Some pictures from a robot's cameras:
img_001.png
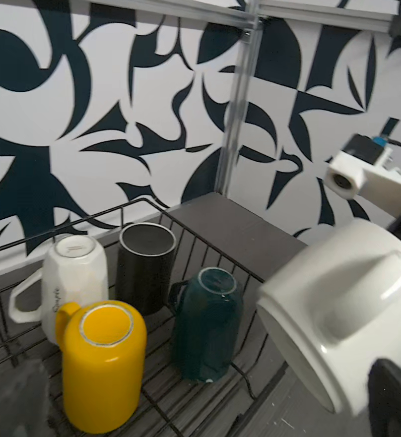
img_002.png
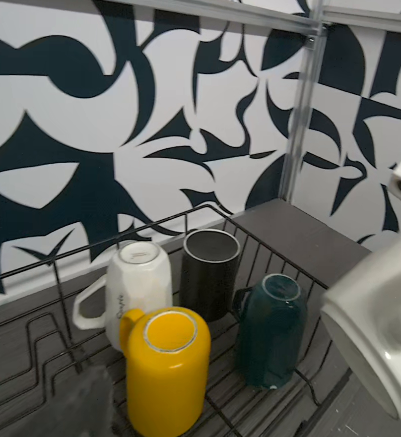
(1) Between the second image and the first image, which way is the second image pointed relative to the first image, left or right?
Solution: left
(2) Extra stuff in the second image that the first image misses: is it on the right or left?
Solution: left
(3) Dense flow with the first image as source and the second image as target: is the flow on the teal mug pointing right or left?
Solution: right
